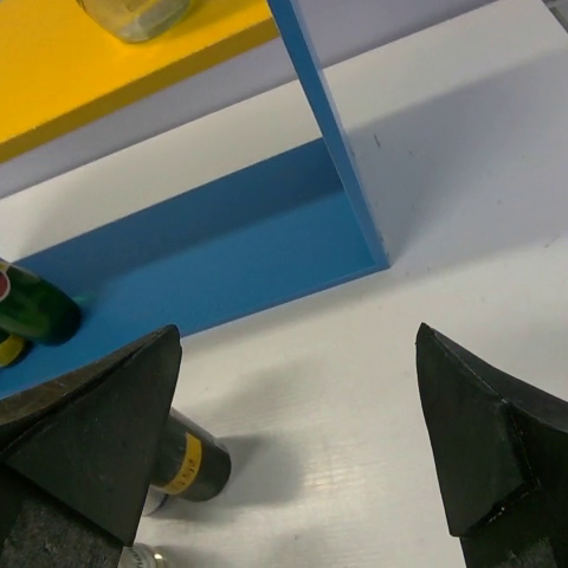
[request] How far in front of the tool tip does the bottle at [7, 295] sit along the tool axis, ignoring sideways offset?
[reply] 20.4 centimetres
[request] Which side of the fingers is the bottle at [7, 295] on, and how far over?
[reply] left 30.5 centimetres
